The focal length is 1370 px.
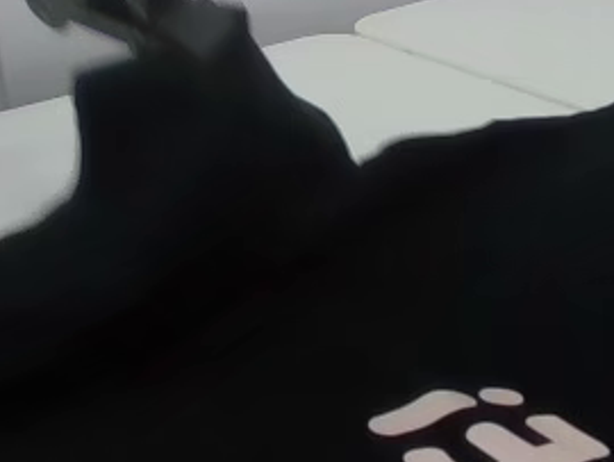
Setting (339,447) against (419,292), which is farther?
(419,292)

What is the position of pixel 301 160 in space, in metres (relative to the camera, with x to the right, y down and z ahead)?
(-0.002, -0.027, 0.528)

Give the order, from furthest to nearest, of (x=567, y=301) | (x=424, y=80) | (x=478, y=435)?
1. (x=424, y=80)
2. (x=567, y=301)
3. (x=478, y=435)

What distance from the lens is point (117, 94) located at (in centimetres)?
50.3

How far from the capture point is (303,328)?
1.578 ft

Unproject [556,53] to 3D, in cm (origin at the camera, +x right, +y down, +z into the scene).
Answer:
(13.9, -9.9, 76.6)

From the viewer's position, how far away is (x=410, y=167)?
1.943 ft

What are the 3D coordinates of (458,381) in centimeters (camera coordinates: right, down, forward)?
(4.8, 4.7, 44.0)

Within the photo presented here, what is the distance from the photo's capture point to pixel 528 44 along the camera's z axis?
0.791 m

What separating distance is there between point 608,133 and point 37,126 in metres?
0.309

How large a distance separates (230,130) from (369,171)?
0.324ft

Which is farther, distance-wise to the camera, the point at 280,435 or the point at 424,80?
the point at 424,80

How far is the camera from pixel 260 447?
41.4cm

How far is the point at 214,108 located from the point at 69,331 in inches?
3.81

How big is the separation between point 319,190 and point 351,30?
0.408 m

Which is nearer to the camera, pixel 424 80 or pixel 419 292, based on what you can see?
pixel 419 292

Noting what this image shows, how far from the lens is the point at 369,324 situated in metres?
0.480

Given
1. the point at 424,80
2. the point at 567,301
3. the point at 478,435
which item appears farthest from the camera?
the point at 424,80

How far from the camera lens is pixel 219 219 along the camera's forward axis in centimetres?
50.8

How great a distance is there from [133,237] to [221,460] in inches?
4.59

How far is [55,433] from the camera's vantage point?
1.431ft

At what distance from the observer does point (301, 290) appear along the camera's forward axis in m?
0.511

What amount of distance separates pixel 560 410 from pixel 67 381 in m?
0.160
